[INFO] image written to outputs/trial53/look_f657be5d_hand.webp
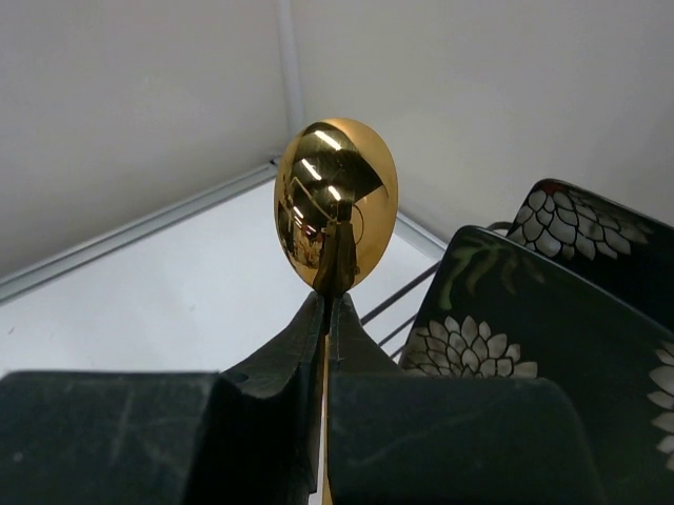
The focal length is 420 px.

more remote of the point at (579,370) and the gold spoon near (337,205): the point at (579,370)
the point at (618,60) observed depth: 33.0 cm
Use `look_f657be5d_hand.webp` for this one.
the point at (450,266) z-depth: 27.2 cm
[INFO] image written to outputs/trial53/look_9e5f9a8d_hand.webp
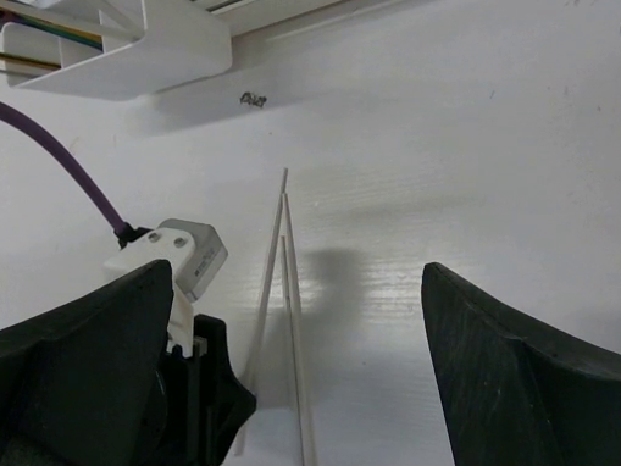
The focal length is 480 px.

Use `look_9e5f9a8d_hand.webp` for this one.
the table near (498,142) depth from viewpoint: 32.5 cm
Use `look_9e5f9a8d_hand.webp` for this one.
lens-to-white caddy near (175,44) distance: 33.1 cm
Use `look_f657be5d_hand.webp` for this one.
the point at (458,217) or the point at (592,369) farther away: the point at (458,217)
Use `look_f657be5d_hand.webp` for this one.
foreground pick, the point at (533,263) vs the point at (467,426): the point at (467,426)
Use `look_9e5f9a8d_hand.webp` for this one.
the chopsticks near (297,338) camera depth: 37.2 cm
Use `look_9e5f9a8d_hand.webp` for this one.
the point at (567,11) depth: 31.5 cm
